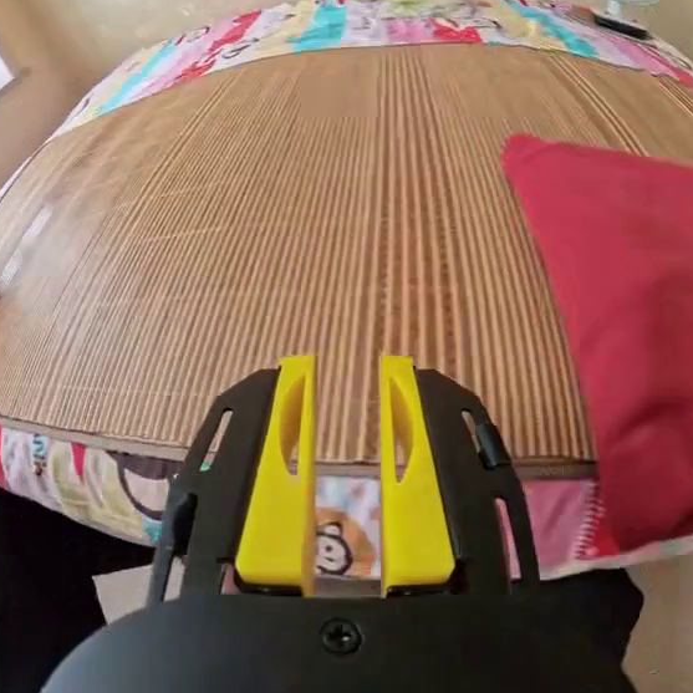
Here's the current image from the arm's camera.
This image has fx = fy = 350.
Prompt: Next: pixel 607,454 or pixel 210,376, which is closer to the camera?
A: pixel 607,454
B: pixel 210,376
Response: A

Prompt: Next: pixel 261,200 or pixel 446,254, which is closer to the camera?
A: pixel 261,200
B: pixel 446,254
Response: B

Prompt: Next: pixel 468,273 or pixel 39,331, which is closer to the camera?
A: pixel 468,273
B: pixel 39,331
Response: A

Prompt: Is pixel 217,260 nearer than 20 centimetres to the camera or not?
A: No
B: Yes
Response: A

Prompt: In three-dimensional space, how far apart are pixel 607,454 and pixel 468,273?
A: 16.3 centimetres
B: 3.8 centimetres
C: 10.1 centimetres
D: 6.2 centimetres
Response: A

